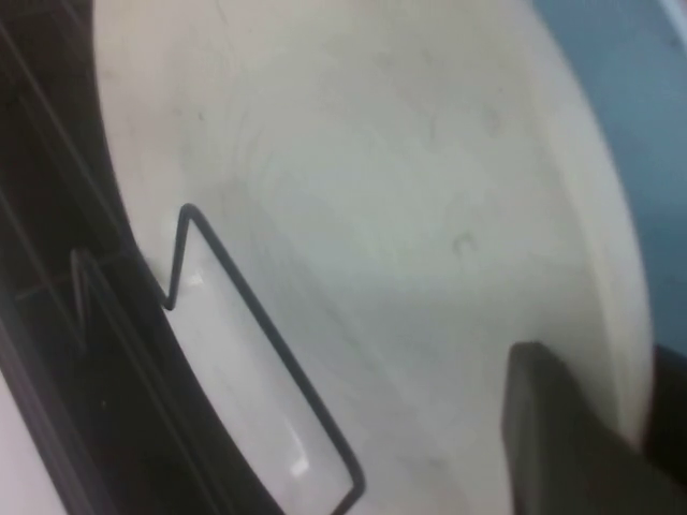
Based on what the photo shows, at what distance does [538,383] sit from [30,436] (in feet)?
0.63

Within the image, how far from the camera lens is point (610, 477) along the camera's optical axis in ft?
0.24

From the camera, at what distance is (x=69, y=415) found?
8.87 inches

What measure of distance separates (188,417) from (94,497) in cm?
3.9

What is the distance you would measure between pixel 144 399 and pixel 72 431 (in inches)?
1.00

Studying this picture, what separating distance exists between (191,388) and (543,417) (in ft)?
0.57

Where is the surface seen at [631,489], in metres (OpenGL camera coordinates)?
(0.032, -0.025, -0.071)

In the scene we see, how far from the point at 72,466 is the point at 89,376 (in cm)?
3.1

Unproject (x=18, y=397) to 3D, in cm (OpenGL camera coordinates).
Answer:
(-11.0, -4.7, -22.9)

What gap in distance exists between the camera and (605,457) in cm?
7.8

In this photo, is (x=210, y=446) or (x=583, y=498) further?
(x=210, y=446)

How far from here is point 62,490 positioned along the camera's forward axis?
218 millimetres

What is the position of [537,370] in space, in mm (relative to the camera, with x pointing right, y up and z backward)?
(31, -17, -101)

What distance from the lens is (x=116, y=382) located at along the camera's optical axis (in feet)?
0.77

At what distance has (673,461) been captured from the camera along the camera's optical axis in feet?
0.33

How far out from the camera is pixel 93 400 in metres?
0.23

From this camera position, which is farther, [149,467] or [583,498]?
[149,467]

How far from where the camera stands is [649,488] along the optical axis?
7.1 cm

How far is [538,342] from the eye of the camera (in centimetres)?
11.2

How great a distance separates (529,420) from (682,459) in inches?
0.93
